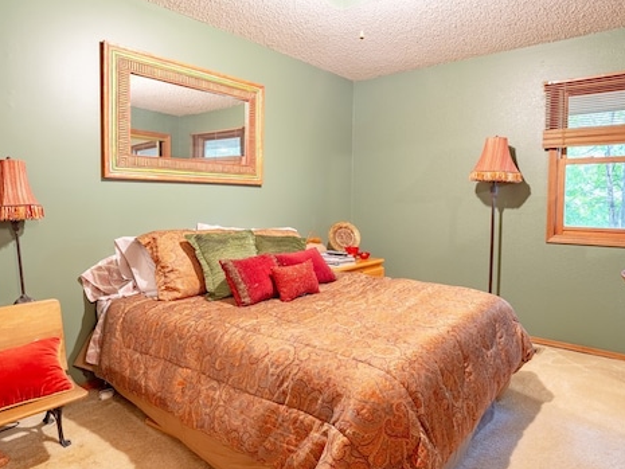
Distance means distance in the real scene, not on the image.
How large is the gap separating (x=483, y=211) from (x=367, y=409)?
2890mm

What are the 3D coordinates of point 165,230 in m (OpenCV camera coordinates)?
(-1.00, -0.03, 2.88)

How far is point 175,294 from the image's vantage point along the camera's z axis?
8.03ft

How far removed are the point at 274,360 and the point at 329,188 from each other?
2.95 m

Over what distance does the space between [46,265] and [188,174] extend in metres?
1.08

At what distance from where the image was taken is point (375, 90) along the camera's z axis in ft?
14.2

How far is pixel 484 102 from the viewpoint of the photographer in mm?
3558

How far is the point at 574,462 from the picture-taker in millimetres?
1819

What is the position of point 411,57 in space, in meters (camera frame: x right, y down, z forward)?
(0.94, -1.67, 3.65)

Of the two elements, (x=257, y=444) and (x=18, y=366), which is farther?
(x=18, y=366)

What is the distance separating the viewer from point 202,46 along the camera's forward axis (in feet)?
10.3

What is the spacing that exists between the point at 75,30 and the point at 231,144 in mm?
1246

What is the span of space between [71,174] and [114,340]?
42.0 inches

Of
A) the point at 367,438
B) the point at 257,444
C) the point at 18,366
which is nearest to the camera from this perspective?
the point at 367,438

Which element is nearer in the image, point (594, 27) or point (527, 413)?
point (527, 413)

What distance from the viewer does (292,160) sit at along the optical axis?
3929 mm

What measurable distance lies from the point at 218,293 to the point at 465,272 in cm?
243

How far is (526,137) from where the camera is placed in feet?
11.0

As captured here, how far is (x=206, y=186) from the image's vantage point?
3.28 meters

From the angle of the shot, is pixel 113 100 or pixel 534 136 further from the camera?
pixel 534 136

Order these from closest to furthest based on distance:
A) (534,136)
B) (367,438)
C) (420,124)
(367,438) → (534,136) → (420,124)

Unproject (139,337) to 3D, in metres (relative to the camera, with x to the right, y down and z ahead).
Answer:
(-0.91, 0.54, 2.25)

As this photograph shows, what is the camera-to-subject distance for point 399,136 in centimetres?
415
